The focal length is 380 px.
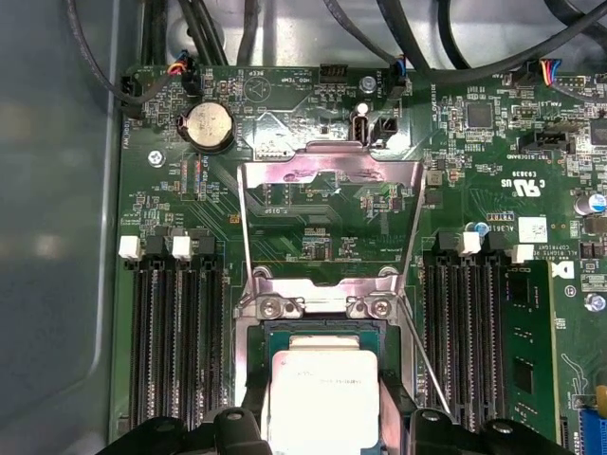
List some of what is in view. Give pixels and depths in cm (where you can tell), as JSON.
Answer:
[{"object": "cover", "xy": [331, 165]}, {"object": "coin battery", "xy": [208, 126], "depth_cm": 16.3}]

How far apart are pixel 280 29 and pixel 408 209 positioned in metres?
0.111

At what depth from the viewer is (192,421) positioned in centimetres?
15.6

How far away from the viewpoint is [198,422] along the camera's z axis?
6.13 inches

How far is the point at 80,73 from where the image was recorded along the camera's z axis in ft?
0.459

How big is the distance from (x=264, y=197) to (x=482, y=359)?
0.117 m

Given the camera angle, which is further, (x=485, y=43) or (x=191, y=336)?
(x=485, y=43)

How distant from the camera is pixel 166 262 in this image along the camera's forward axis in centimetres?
15.6

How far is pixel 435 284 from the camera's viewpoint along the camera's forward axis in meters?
0.162

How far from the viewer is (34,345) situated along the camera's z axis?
11.5 centimetres

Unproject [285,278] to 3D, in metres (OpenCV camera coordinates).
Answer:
(-0.007, 0.020, 0.162)

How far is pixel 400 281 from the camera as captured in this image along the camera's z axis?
164 mm

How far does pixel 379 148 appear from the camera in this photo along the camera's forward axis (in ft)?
0.550

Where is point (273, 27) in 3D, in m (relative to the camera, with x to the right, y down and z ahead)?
(-0.014, -0.103, 0.189)

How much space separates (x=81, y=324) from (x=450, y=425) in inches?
5.17

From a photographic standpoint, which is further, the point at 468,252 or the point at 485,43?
the point at 485,43

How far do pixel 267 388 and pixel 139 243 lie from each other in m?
0.075

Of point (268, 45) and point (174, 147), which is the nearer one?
point (174, 147)
